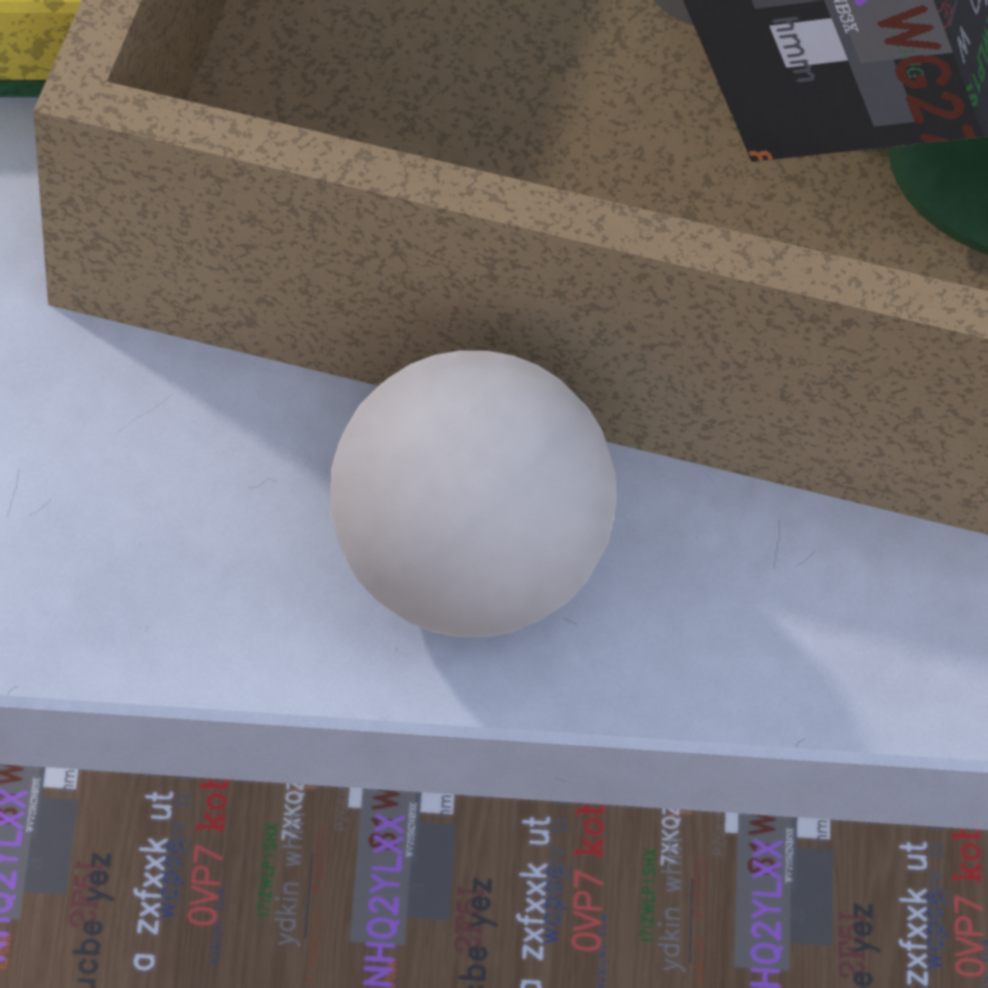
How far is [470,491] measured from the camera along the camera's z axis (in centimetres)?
95.7

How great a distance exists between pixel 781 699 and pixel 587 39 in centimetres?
20.5

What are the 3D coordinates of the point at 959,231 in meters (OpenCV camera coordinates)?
(0.117, -0.066, 1.072)

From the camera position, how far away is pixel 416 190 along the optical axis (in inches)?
38.91

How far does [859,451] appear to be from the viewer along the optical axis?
1017mm

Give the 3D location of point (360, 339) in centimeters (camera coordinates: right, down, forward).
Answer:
(-3.3, -3.8, 103.5)

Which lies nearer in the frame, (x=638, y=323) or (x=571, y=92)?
(x=638, y=323)

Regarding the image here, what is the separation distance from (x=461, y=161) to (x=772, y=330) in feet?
0.428

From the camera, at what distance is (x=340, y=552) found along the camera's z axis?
102.0 centimetres

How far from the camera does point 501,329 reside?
1.017 meters

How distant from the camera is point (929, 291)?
97.7 centimetres

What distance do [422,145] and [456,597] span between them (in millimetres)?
166

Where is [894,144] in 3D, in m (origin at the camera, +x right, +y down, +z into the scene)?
(0.093, -0.081, 0.989)

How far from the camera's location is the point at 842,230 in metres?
1.079

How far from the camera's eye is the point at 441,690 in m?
0.999

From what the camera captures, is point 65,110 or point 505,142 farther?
point 505,142

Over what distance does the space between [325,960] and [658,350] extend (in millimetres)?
763

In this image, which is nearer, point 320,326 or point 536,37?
point 320,326

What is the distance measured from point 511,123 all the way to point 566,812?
716 mm

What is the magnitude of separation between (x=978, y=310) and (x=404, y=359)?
0.147 meters

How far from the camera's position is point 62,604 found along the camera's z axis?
3.309 ft
